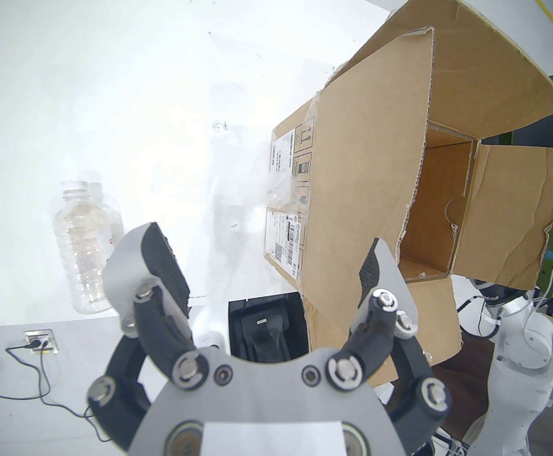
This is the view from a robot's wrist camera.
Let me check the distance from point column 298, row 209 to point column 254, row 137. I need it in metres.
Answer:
0.182
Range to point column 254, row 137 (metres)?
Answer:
0.355
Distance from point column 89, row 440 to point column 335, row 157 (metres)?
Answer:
1.624
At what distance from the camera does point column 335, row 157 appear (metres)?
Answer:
0.183
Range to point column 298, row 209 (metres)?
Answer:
0.251
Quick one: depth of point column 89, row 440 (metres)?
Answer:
0.883
